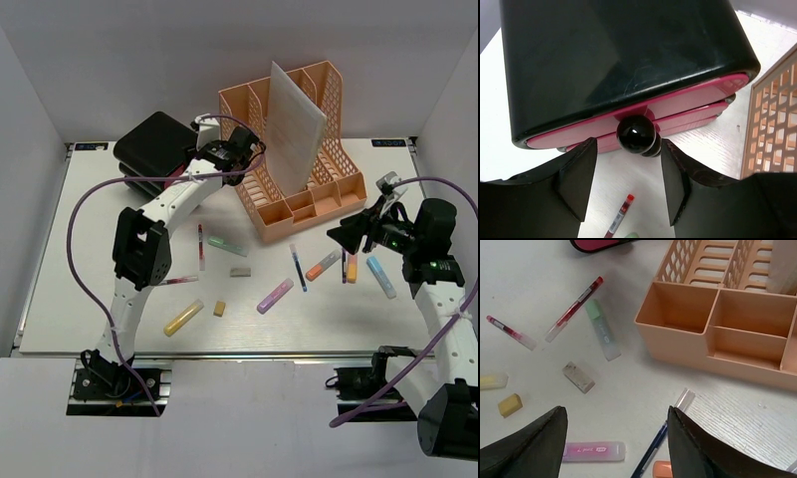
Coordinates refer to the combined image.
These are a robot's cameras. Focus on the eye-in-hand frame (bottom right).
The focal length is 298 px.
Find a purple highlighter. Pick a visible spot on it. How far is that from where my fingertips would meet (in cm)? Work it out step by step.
Where the fingertips would meet: pixel (616, 413), depth ≈ 14.9 cm
Purple highlighter: pixel (593, 451), depth ≈ 37.0 cm
Forward = object depth - fingertip depth = 37.0 - 14.9 = 22.1 cm
Right of the fingertips ≈ -3.8 cm
Down from the fingertips ≈ 7.2 cm
Total distance = √(forward² + right² + down²) = √(22.1² + (-3.8)² + 7.2²) = 23.6 cm
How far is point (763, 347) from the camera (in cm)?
33.2
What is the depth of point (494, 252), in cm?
65.7
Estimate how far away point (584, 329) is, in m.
0.479
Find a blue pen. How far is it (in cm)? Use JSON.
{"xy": [647, 456], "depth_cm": 35.5}
